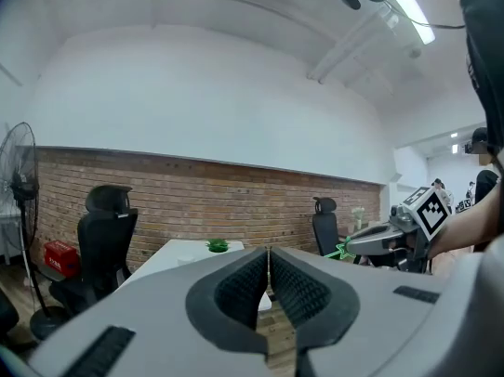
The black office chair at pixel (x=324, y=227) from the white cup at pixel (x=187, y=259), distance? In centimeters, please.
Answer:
~113.0 cm.
